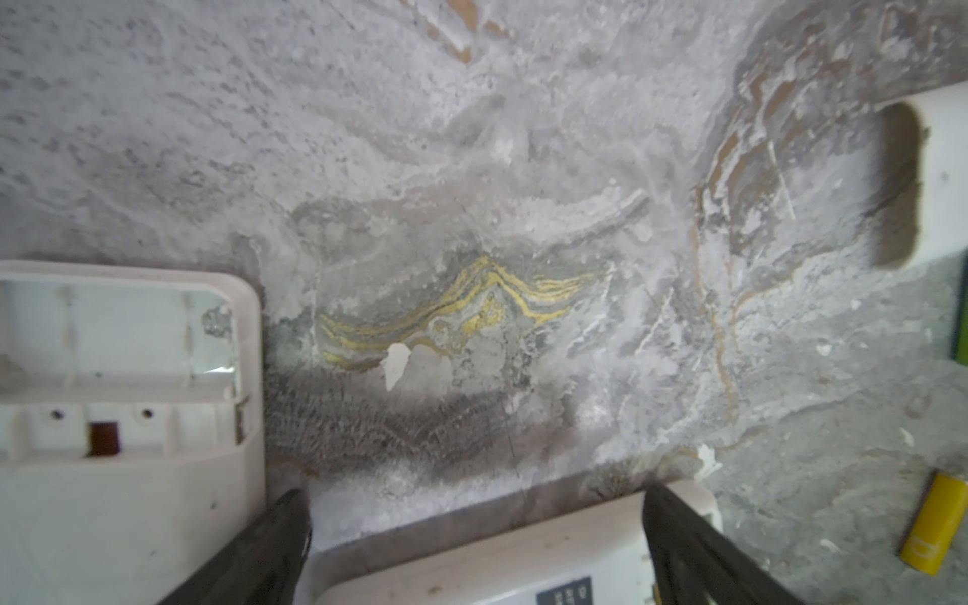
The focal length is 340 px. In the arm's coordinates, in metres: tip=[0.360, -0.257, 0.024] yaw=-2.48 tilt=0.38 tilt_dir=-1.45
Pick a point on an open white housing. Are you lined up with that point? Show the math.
Open white housing: pixel (130, 472)
Where the gripper would land: (462, 479)
Error right in the picture ≈ -0.076 m
Error up in the picture ≈ 0.021 m
Picture right, in the arm's axes = (cos(yaw), sin(yaw)) = (cos(-2.48), sin(-2.48)) = (-0.789, -0.614)
Picture up, in the arm's axes = (-sin(yaw), cos(yaw)) = (0.614, -0.789)
Move = error right × picture right + error up × picture up = -0.076 × (-0.789, -0.614) + 0.021 × (0.614, -0.789) = (0.073, 0.030) m
Goal = tip + move = (0.360, -0.257) + (0.073, 0.030) = (0.433, -0.227) m
Distance to move = √(0.073² + 0.030²) = 0.079 m
Lined up (within 0.02 m)? 0.079 ≥ 0.02, so no
